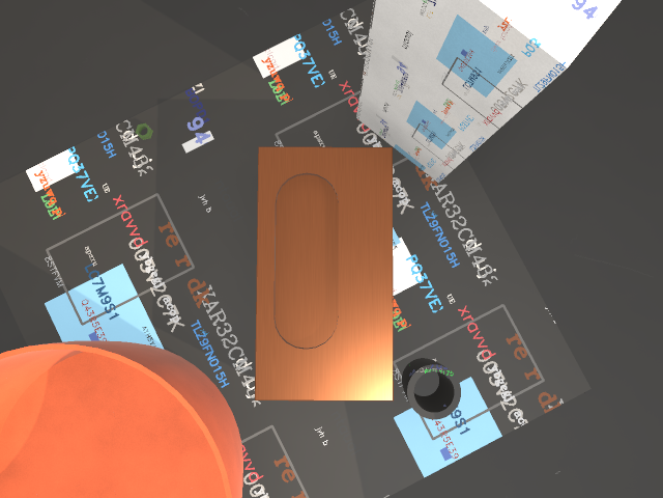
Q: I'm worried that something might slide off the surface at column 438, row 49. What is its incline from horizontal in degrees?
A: 90
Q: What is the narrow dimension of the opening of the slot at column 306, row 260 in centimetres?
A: 3.9
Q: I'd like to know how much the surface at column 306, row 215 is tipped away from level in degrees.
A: 0
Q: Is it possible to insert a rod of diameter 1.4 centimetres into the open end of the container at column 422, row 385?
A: yes
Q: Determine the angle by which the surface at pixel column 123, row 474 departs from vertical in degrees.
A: 90
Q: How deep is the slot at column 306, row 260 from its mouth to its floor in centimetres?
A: 0.5
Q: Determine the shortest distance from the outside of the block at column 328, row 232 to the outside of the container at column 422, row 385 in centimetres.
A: 0.9
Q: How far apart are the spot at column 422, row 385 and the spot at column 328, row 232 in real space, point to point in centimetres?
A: 12.5
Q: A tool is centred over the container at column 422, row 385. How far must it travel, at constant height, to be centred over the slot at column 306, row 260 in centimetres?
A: 11.3
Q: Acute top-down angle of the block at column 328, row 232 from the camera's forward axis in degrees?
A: 1
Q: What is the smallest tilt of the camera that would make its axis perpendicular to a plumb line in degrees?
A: 86
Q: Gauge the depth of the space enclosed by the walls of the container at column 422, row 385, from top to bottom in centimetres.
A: 3.3
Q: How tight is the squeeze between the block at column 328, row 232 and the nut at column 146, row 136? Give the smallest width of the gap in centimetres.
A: 8.5
